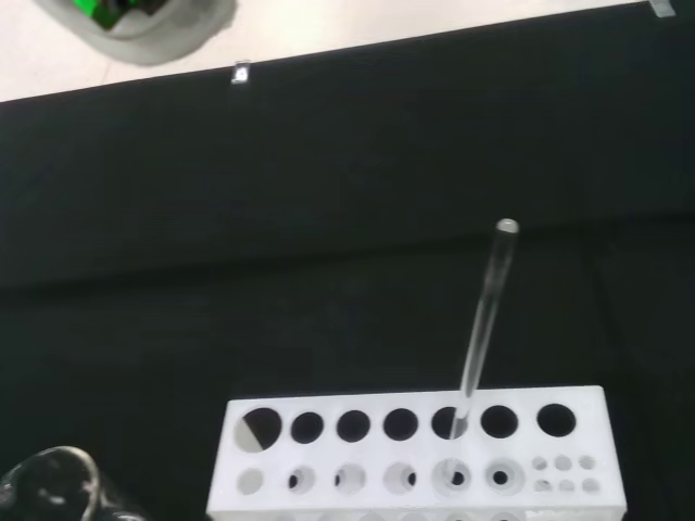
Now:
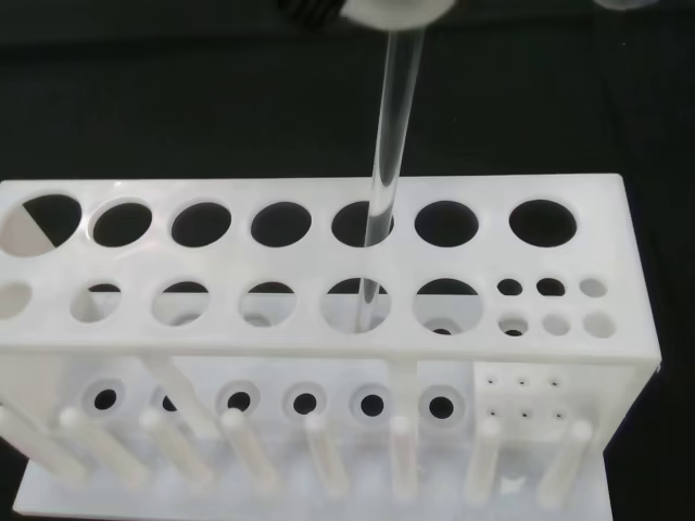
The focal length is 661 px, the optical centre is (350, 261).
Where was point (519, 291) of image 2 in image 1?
[545, 466]
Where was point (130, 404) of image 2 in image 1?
out of view
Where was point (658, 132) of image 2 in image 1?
[639, 314]
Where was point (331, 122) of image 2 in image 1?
[409, 313]
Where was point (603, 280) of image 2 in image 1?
[592, 458]
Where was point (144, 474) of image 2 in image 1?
out of view
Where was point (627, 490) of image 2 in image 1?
out of view
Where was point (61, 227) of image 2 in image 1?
hidden
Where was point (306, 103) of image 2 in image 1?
[390, 299]
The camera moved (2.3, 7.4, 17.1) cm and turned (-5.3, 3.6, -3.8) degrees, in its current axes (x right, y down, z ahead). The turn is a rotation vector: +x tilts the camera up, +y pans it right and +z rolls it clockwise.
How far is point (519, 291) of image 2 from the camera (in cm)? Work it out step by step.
In image 1: (545, 466)
Lens distortion: small
Without the rotation = (545, 466) rotated by (5.3, -3.6, 3.8) degrees = (485, 409)
Parallax in y = 409 - 291 = 118 px
Pixels from centre = 409 - 261 = 148 px
Depth = (focal length * move down - pixels from centre * move ahead) / parallax = (661 * 7.4 - 148 * 17.1) / 118 = (4891.4 - 2530.8) / 118 = 2360.6 / 118 = 20.0 cm
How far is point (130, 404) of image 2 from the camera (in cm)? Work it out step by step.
In image 1: out of view, so can't triangulate
Estimated depth: about 28.6 cm
